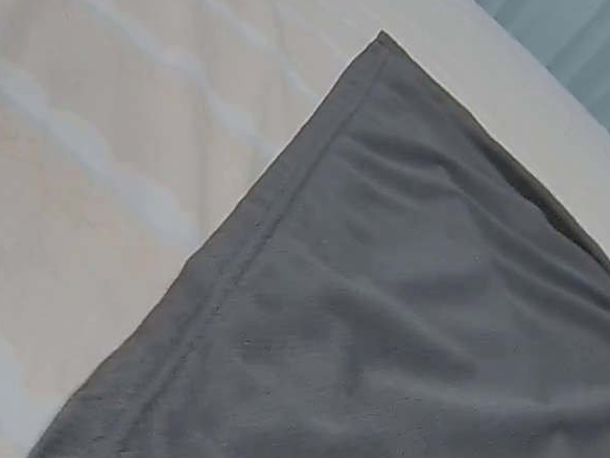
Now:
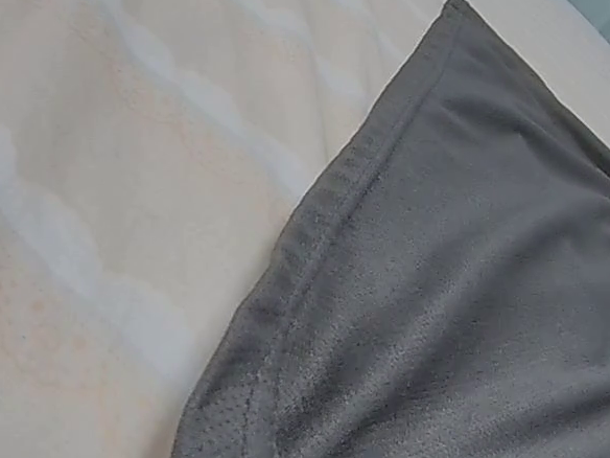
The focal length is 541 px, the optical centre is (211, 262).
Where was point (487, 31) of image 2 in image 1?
[413, 67]
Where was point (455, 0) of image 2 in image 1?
[382, 38]
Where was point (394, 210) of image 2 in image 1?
[269, 244]
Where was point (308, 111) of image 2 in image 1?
[188, 146]
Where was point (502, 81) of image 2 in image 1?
[420, 114]
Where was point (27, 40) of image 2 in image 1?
out of view
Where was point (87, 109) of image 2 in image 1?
out of view
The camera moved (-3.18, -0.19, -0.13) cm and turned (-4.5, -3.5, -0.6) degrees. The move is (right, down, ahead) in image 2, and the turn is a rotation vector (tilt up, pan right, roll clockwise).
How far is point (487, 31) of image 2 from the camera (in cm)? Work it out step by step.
In image 1: (413, 67)
Lens distortion: too large to triangulate
Depth ≈ 34.4 cm
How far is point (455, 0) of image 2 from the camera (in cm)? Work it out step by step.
In image 1: (382, 38)
Lens distortion: too large to triangulate
Depth ≈ 35.9 cm
